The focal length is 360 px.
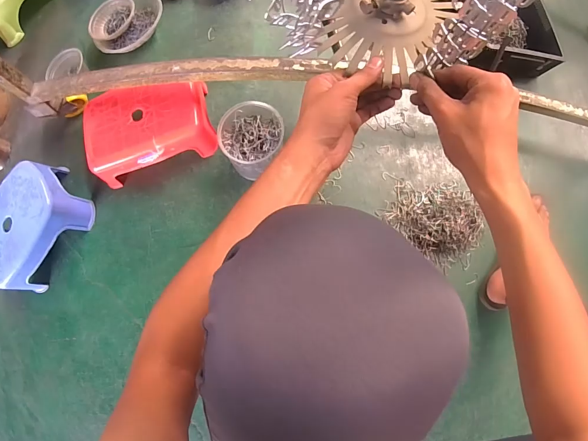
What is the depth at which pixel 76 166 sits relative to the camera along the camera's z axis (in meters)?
0.675

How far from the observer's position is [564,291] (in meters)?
0.227

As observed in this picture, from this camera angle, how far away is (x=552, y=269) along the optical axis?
0.767ft

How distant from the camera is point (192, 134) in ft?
1.946

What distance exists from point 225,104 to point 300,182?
415 millimetres

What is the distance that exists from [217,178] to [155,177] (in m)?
0.131

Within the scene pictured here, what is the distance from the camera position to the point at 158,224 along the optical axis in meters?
0.659

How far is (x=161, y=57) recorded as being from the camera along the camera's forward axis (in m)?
0.693

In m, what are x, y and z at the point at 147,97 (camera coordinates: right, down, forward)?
(-0.266, -0.220, 0.583)

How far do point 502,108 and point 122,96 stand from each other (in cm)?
61.0

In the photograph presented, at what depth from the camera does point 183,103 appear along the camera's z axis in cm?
58.5

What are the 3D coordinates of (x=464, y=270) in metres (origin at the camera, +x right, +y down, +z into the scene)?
(0.336, 0.099, 0.653)

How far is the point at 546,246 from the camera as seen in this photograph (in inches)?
9.45

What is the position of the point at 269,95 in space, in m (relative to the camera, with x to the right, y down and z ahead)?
(-0.054, -0.251, 0.699)

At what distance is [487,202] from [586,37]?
42.88 inches

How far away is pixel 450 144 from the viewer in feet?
0.926

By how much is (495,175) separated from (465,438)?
26.49 inches
